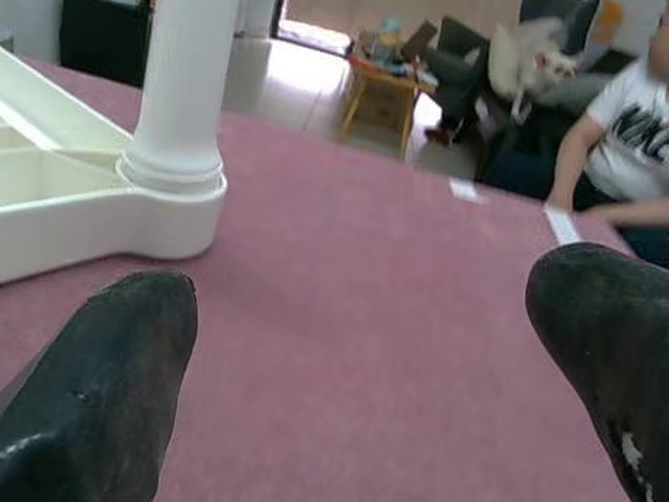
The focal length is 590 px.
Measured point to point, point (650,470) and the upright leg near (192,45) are 27 cm apart.
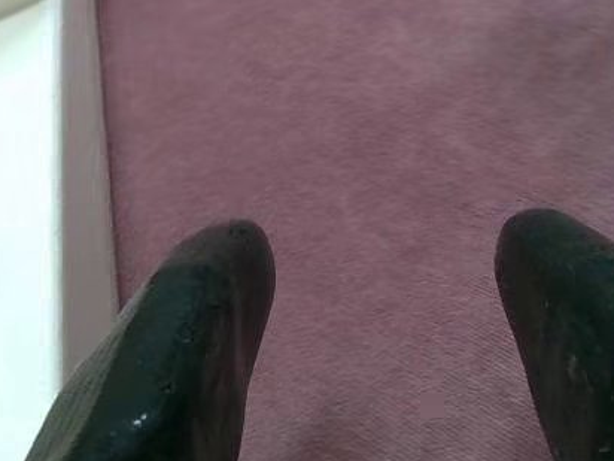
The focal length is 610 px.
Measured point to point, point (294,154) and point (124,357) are 16 cm apart.
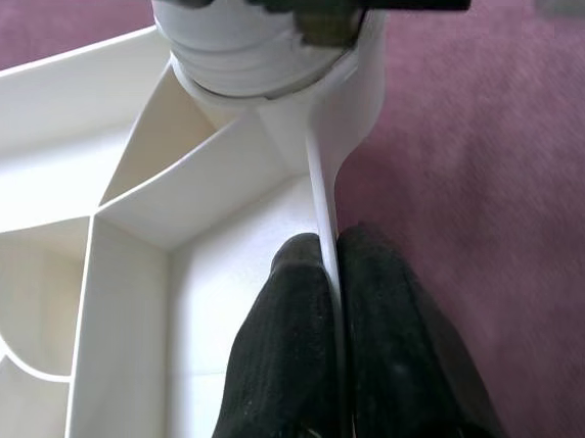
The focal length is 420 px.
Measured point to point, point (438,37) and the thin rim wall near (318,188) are 15 cm apart.
